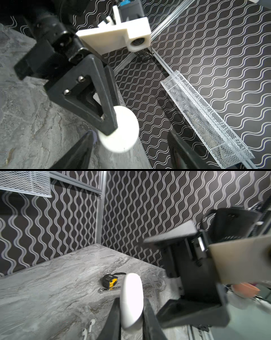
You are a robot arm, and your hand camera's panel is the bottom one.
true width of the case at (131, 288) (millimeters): 20
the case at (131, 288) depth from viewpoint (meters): 0.08
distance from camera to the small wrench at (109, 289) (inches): 17
